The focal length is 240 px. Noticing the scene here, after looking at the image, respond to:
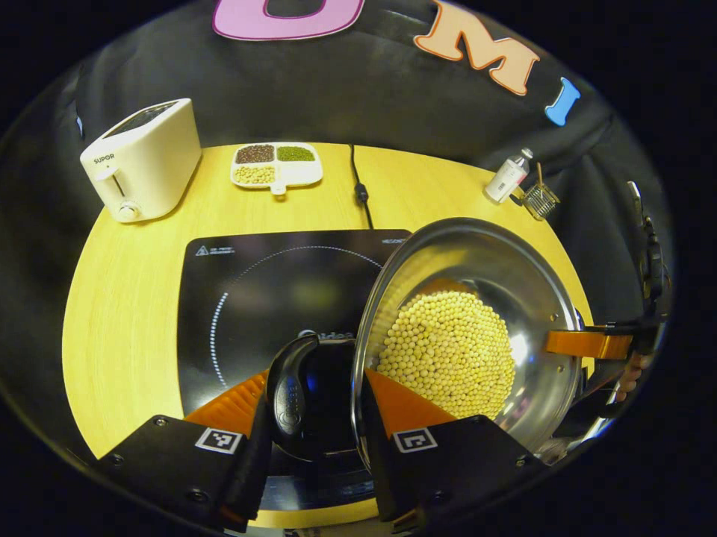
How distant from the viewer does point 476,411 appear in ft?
0.55

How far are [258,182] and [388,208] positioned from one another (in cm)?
21.3

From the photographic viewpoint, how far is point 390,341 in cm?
19.0

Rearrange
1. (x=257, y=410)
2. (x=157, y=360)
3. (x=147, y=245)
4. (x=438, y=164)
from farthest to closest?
(x=438, y=164) → (x=147, y=245) → (x=157, y=360) → (x=257, y=410)

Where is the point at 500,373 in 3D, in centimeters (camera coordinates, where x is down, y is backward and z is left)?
(12.2, -19.8, -15.8)

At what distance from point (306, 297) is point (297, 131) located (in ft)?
1.34

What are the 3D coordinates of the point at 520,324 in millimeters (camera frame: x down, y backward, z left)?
(71, -227, -196)

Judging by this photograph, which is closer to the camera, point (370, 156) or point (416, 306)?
point (416, 306)

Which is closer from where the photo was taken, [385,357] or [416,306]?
[385,357]

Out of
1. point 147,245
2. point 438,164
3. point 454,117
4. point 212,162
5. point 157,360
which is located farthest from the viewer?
point 438,164

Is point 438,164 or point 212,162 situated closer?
point 212,162

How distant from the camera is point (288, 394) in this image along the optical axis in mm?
102

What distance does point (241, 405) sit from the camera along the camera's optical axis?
8.7cm

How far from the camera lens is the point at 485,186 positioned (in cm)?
54.8

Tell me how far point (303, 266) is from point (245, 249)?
63mm

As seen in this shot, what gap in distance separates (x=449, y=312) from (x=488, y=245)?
0.276ft

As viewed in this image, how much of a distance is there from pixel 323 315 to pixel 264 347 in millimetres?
61

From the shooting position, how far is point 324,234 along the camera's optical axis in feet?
0.84

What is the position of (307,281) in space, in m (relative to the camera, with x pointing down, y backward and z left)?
(0.014, -0.221, 0.048)

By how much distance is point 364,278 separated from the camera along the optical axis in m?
0.24

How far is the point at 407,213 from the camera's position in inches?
15.27

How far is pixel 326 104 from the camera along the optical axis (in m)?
0.36

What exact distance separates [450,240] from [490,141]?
0.56 meters
